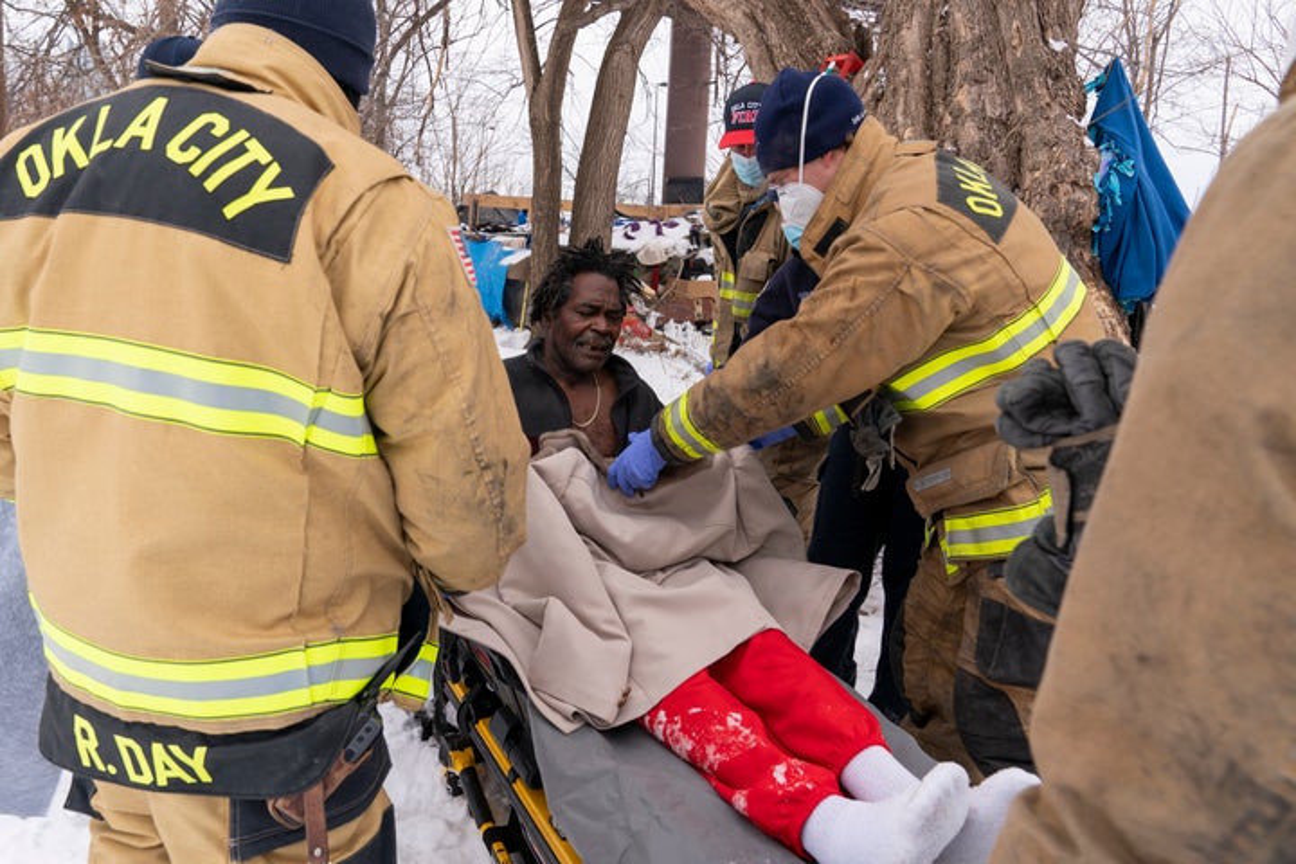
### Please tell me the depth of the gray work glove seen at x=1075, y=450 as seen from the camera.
1.27 m

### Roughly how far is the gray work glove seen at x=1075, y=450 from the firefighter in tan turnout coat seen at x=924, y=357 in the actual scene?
0.98 m

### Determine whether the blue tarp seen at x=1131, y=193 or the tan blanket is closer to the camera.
the tan blanket

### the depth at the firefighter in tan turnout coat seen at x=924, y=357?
2.24 m

